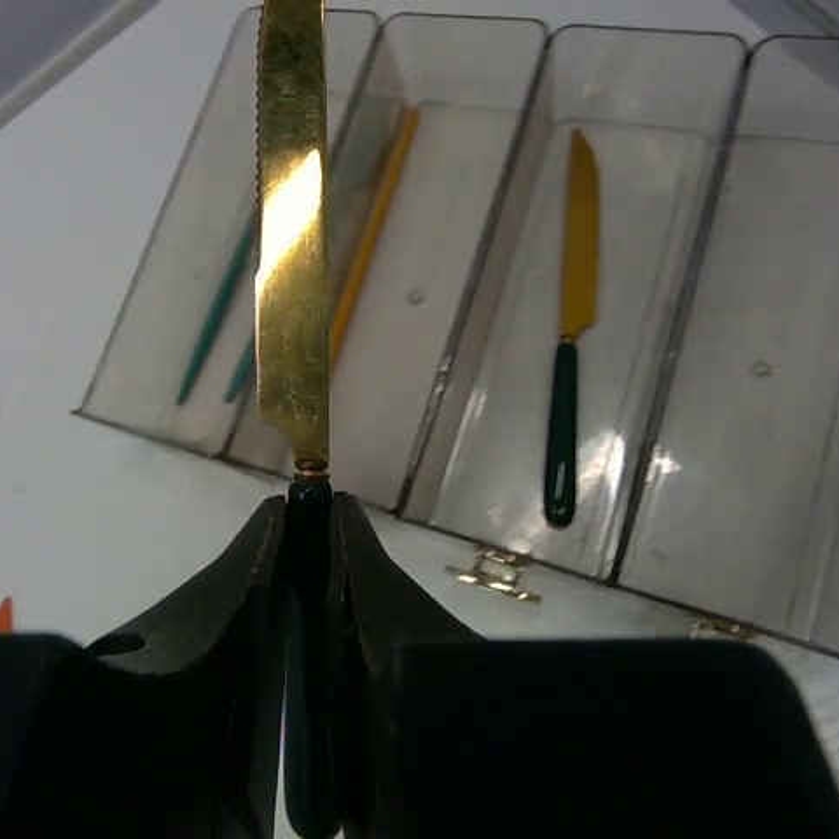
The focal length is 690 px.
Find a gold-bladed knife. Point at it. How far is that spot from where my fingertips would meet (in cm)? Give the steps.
Where the fingertips would meet: at (313, 514), depth ~ 14.9 cm
Gold-bladed knife: at (292, 301), depth ~ 13.7 cm
Ahead = object depth - fingertip depth = 13.7 - 14.9 = -1.2 cm
Right of the fingertips ~ -0.4 cm
Down from the fingertips ~ -4.4 cm
Straight-line distance = sqrt(ahead**2 + right**2 + down**2) = sqrt((-1.2)**2 + (-0.4)**2 + (-4.4)**2) = 4.6 cm
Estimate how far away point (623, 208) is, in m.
0.33
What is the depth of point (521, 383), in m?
0.32
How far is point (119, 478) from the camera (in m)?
0.38
